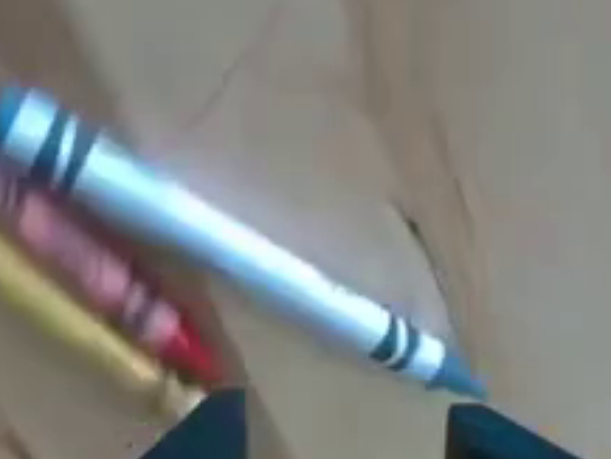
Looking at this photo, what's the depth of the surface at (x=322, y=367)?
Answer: 0.161 metres
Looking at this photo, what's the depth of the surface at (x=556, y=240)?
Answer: 0.150 metres
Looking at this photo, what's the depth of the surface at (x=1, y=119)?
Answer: 0.133 metres
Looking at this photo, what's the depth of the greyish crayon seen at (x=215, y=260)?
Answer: 0.145 metres
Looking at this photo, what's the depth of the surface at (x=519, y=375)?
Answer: 0.164 metres
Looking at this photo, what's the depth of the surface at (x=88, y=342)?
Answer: 0.149 metres
